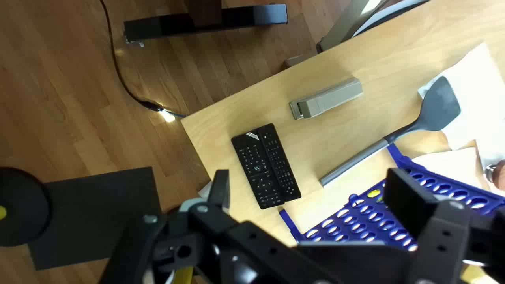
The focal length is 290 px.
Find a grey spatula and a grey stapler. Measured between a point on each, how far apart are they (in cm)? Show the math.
Grey spatula: pixel (440, 109), depth ≈ 58.3 cm
Grey stapler: pixel (311, 105), depth ≈ 50.9 cm
Offset in the image plane ≈ 27.5 cm
Depth offset = 58.3 − 50.9 = 7.4 cm
Total distance = √(offset in the image plane² + depth offset²) = √(27.5² + 7.4²) = 28.5 cm
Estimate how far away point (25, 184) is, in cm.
124.4
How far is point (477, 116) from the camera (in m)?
0.607
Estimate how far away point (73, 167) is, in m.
1.271
